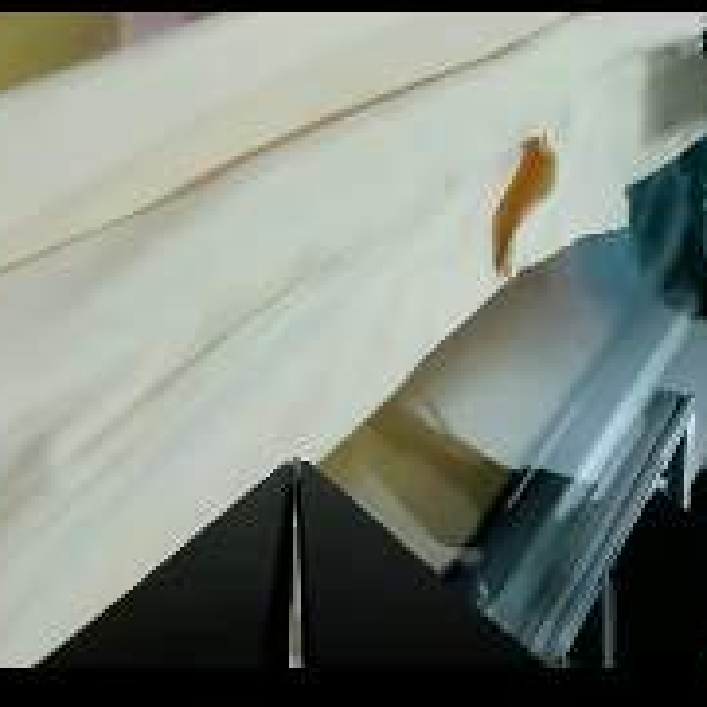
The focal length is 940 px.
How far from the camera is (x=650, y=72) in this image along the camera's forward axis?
578 millimetres

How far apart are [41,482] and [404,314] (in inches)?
7.67

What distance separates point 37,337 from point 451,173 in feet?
0.726

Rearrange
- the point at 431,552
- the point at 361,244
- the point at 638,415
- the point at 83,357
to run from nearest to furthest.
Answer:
the point at 83,357 < the point at 361,244 < the point at 431,552 < the point at 638,415

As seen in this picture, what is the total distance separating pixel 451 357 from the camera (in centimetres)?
52.7

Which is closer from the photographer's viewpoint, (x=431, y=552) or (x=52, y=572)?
(x=52, y=572)

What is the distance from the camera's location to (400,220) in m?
0.383

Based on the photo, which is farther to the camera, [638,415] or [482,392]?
[638,415]

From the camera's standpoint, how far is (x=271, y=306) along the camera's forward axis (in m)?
0.323

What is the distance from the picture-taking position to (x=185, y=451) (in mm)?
299

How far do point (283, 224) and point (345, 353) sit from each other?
0.072 meters

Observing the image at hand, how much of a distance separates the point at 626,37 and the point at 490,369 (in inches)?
7.95

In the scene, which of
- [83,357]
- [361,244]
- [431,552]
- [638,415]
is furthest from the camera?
[638,415]

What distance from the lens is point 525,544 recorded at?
632 mm

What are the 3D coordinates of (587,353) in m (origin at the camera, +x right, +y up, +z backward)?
(0.173, 0.000, -0.706)

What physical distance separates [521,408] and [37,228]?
44.2cm

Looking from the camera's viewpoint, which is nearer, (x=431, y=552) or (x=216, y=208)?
(x=216, y=208)

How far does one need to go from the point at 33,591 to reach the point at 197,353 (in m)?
0.087

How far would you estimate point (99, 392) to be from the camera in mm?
261

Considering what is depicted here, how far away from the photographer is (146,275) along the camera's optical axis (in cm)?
26.6

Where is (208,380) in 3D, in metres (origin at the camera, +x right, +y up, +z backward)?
(-0.047, -0.009, -0.302)

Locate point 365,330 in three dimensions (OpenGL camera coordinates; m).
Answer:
(0.005, 0.009, -0.379)

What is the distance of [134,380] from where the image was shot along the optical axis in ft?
0.891
